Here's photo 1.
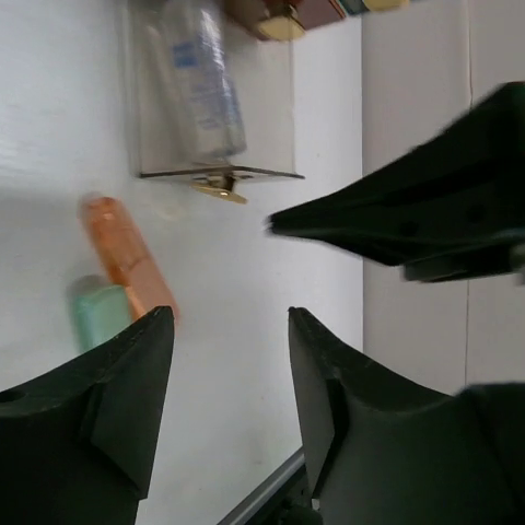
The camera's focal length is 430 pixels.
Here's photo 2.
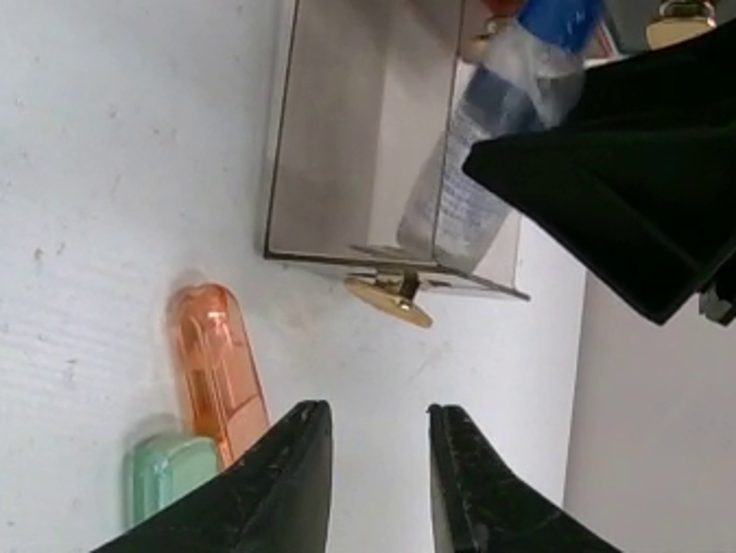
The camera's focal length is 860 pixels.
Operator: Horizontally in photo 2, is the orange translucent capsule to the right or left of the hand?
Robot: left
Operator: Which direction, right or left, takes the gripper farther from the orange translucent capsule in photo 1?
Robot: right
